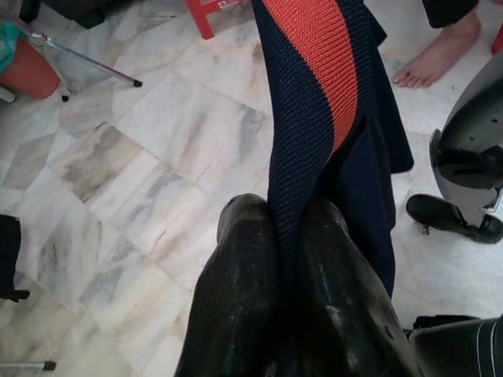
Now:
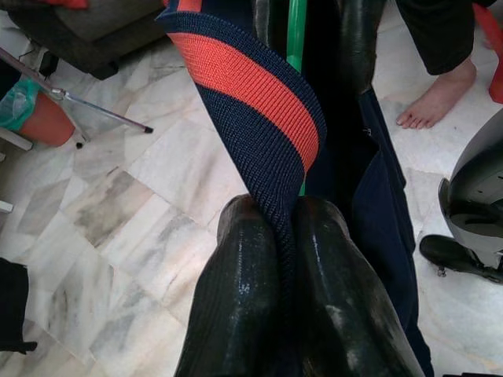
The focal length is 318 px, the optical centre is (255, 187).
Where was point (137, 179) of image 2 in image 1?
[125, 134]
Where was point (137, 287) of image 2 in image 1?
[125, 242]
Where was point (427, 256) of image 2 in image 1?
[413, 215]
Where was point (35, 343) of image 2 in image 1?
[28, 292]
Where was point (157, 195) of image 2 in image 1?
[146, 151]
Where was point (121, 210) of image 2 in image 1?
[109, 166]
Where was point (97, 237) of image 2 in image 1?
[85, 192]
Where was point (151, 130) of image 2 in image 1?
[140, 84]
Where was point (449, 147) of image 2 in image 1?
[444, 107]
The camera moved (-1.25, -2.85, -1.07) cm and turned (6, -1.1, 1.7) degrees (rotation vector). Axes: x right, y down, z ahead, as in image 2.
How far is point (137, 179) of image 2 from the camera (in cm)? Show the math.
Same point in image 1: (125, 134)
Lens distortion: small
Corrected for the turn = (125, 134) rotated by (-6, 1.1, -1.7) degrees = (132, 172)
Parallax in y = 172 - 179 = -7 px, too small to triangulate
Depth ≈ 122.4 cm
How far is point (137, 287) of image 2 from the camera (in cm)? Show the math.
Same point in image 1: (125, 242)
Lens distortion: small
Corrected for the turn = (125, 242) rotated by (-6, 1.1, -1.7) degrees = (131, 280)
Parallax in y = 280 - 287 = -7 px, too small to triangulate
Depth ≈ 101.3 cm
